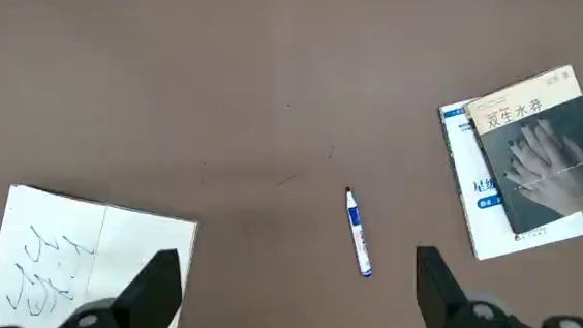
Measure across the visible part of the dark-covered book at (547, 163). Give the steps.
Actual size: about 20.7 cm
Opposite edges: (517, 84), (567, 214)
Size in pixels = sqrt((567 - 517)^2 + (214 - 84)^2) = 139 px
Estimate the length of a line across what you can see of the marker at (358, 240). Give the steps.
Actual size: about 13.6 cm
Opposite edges: (347, 187), (366, 276)
Size in pixels = sqrt((366 - 347)^2 + (276 - 187)^2) = 91 px
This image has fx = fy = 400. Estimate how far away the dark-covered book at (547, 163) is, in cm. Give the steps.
Distance from the camera = focal length * actual size / size in pixels = 400 * 20.7 / 139 = 59.6 cm
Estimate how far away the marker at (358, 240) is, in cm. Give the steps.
Distance from the camera = focal length * actual size / size in pixels = 400 * 13.6 / 91 = 59.8 cm
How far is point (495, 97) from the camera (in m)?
0.592
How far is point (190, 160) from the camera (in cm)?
61.2
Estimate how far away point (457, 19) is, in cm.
62.3
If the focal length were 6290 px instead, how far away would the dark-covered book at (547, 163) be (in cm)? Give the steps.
Distance from the camera = focal length * actual size / size in pixels = 6290 * 20.7 / 139 = 936.7 cm
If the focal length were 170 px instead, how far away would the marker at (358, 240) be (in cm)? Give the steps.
Distance from the camera = focal length * actual size / size in pixels = 170 * 13.6 / 91 = 25.4 cm
